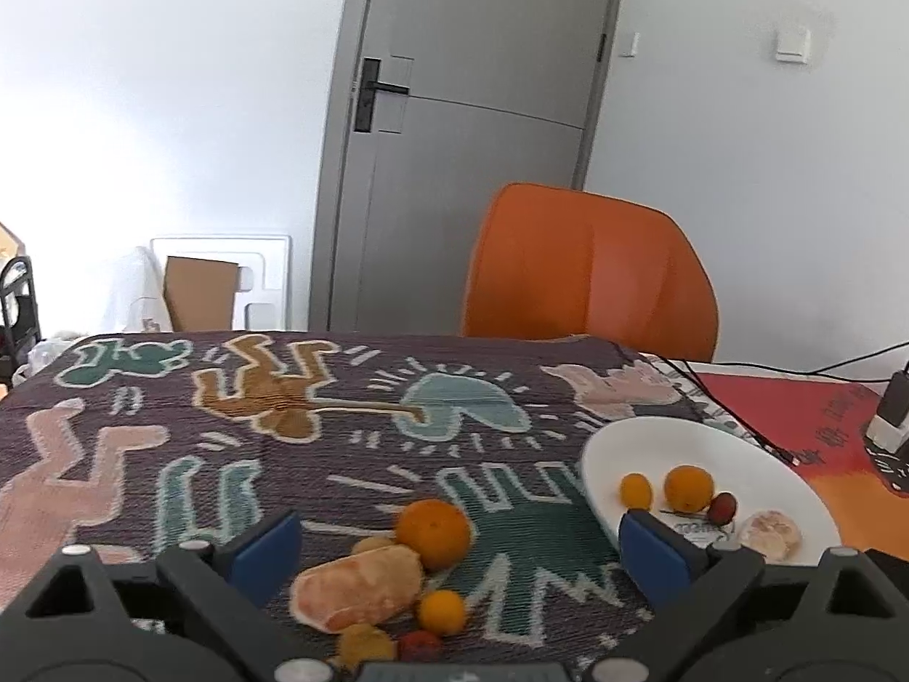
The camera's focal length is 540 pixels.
For the round orange seen at (430, 526), the width is 42 mm.
Between the round white ceramic plate seen at (640, 444) and the round orange seen at (430, 526), the one that comes first in depth is the round orange.
